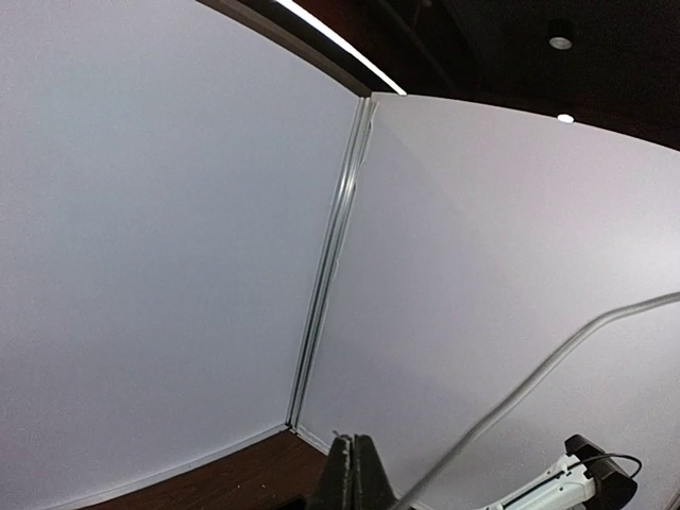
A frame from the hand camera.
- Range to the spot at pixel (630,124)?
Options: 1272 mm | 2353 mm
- 2353 mm
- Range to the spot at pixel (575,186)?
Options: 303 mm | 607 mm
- 607 mm
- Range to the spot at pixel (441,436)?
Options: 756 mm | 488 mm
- 756 mm
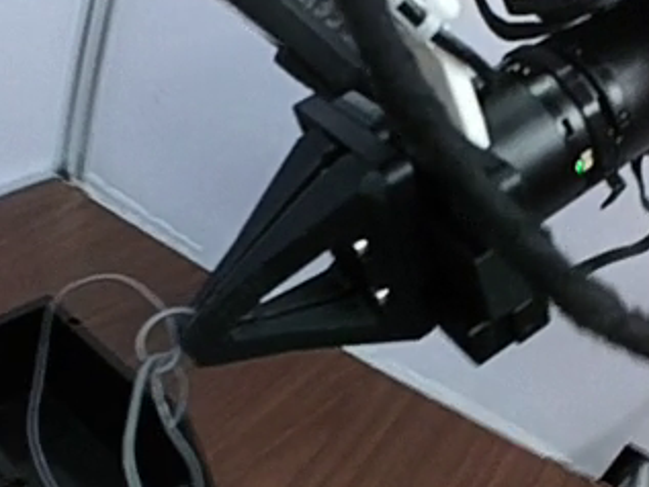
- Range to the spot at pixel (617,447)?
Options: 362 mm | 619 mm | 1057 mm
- 619 mm
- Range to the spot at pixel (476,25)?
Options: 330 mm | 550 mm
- 550 mm
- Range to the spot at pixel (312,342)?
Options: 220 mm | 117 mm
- 220 mm
